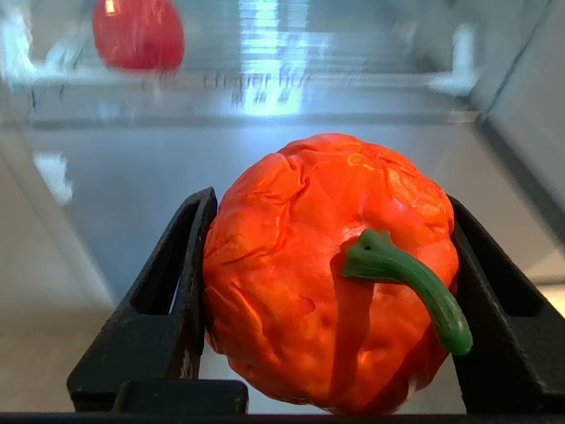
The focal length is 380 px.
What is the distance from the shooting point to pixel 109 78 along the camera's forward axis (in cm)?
36.7

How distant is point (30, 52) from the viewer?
0.341m

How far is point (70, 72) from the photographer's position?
1.165 ft

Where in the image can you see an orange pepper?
(318,265)

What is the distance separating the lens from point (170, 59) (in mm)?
365
